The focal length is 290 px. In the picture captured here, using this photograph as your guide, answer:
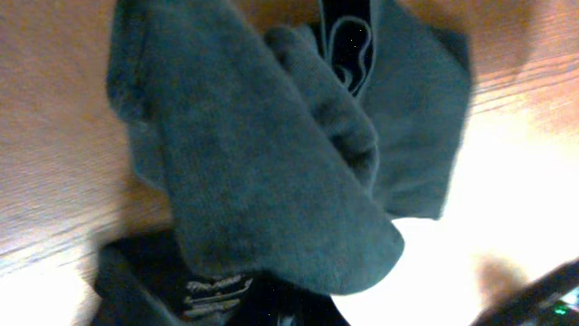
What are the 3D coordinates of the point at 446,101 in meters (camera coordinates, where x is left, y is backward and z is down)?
(-0.122, -0.228, -0.048)

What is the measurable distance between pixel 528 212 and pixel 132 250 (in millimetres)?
447

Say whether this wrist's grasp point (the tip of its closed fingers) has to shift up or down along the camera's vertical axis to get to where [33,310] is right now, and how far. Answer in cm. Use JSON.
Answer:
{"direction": "down", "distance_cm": 5.4}

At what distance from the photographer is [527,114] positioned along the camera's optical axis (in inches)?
12.03

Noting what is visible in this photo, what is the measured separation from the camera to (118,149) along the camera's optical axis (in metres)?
0.17

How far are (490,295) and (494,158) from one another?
0.22 m

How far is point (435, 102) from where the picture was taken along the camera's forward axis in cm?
22.5

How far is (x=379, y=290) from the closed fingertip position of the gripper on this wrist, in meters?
0.25

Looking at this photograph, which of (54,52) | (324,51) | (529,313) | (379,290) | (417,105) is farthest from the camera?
(529,313)

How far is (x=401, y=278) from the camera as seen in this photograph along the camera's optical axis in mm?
311

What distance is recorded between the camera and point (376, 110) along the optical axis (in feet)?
0.70

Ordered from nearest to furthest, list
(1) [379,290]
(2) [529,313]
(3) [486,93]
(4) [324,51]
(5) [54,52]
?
(5) [54,52], (4) [324,51], (3) [486,93], (1) [379,290], (2) [529,313]

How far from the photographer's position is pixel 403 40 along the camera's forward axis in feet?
0.67

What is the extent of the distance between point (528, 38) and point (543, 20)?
21 mm

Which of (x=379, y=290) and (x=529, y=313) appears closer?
(x=379, y=290)

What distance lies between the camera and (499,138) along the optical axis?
30.0 cm

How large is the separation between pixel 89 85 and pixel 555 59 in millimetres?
403

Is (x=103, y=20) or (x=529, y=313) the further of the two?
(x=529, y=313)

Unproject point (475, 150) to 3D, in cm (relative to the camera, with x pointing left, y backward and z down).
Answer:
(-18.4, -29.0, -1.3)

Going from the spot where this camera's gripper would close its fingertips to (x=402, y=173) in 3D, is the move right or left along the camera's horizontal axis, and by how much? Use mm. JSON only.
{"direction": "right", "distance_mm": 92}

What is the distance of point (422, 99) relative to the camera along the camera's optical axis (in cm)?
22.1

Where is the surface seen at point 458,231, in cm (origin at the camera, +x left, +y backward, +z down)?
(-18.6, -32.4, 7.5)

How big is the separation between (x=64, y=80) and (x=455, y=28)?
0.27 m

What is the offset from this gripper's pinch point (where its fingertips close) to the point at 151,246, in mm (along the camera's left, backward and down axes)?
(86, -88, 19)

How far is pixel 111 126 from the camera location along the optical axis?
0.528ft

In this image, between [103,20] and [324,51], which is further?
[324,51]

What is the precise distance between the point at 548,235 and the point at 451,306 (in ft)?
0.61
